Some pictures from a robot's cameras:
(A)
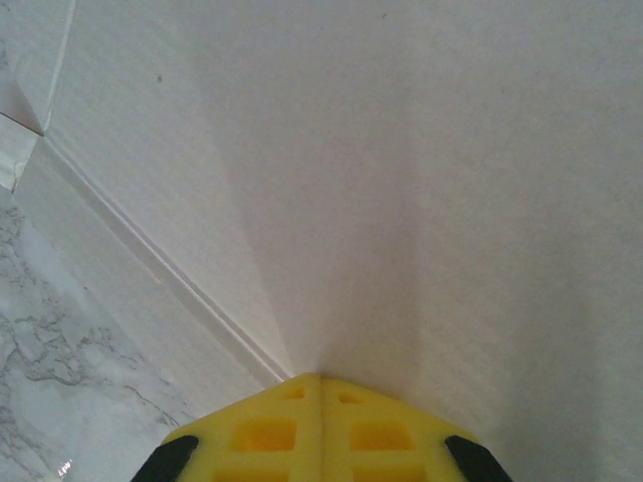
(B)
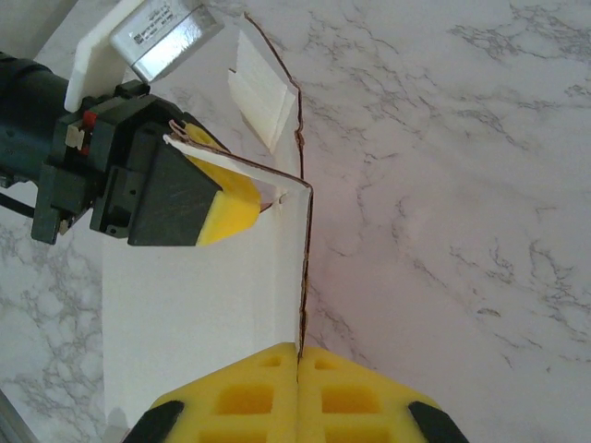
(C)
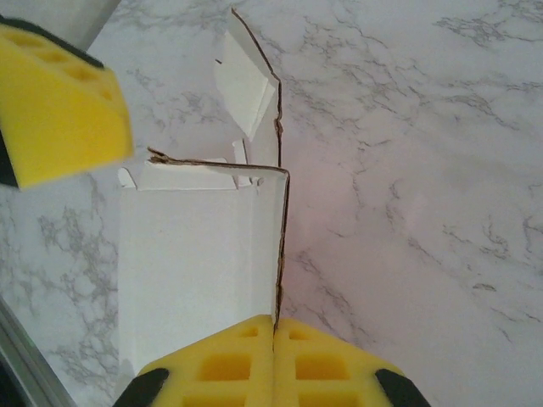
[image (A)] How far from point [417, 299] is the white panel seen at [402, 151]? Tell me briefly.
About 3.0 cm, straight-line.
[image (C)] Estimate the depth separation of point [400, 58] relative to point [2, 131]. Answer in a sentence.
It's 22.1 cm deeper.
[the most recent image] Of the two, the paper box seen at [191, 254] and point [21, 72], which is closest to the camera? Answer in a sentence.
It looks like point [21, 72] is nearer.
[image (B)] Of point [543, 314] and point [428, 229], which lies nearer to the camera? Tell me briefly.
Should be point [543, 314].
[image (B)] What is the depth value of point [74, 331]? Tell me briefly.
Around 36.7 cm.
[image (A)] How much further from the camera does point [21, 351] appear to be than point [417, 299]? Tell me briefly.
Estimated 7.7 cm.
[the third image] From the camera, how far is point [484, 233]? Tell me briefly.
Maybe 25.9 cm.
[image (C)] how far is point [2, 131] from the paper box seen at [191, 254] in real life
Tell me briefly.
roughly 17.6 cm
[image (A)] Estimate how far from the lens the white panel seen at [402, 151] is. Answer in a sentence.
Its depth is about 7.6 cm.
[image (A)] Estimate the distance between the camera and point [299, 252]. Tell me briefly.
9.0 cm or so.
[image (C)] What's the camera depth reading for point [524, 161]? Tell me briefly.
26.4 cm.
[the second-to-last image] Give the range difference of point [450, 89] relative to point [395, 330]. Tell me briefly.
Around 4.8 cm, I think.
